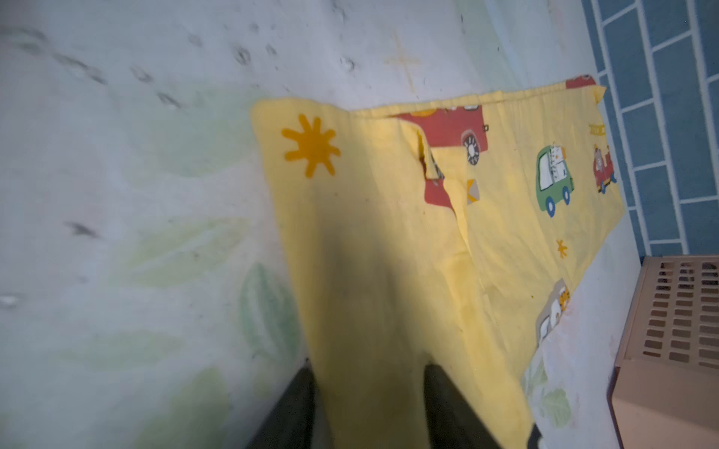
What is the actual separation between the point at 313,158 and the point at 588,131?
39.8 cm

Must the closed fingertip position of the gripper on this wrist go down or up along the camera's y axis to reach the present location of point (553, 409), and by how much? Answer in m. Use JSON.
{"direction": "down", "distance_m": 0.090}

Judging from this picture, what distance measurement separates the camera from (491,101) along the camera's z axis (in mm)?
193

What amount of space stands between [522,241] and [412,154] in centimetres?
12.0

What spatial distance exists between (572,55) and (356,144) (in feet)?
1.31

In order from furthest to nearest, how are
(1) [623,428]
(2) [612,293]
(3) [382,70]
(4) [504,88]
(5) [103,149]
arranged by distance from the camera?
1. (2) [612,293]
2. (1) [623,428]
3. (4) [504,88]
4. (3) [382,70]
5. (5) [103,149]

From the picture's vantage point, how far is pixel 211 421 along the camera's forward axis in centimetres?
8.1

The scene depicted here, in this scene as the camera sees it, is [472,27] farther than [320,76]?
Yes

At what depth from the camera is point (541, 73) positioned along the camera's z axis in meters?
0.26

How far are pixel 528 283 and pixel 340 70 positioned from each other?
0.19 metres

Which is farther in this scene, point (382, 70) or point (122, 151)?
point (382, 70)

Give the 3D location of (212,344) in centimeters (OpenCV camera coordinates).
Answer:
(-4.9, 3.6, 8.3)

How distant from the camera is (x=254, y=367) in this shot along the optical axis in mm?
89

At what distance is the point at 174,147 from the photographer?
0.08 m

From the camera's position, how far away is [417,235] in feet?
0.42

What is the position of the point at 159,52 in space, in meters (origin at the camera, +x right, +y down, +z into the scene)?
(-0.067, -0.055, 0.083)

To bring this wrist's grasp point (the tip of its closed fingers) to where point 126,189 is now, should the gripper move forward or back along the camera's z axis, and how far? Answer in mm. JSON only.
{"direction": "back", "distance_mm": 19}

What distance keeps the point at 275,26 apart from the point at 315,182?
0.209ft

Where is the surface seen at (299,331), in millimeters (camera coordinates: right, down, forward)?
(-24, 36, 96)

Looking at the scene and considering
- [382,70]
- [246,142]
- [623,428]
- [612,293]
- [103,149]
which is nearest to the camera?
[103,149]

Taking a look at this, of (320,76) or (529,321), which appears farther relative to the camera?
(529,321)

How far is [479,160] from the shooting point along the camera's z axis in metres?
0.17

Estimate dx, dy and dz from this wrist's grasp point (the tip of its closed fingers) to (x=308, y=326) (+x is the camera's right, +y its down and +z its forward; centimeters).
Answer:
(-2.1, -1.6, 0.2)

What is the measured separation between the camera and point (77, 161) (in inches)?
2.78

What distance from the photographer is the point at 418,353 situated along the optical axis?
116 millimetres

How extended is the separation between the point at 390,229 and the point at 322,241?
3.4cm

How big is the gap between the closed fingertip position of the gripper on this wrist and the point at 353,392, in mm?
11
